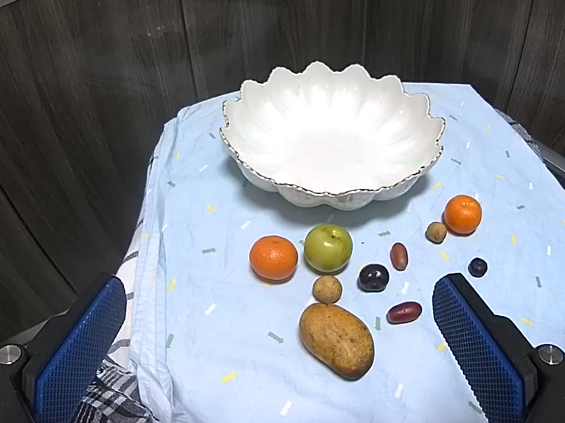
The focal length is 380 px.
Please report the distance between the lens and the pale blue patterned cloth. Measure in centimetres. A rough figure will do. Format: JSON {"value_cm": 28}
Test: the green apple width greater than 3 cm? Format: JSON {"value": true}
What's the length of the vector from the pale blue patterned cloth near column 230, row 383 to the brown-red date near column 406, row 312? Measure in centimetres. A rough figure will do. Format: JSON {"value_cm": 17}
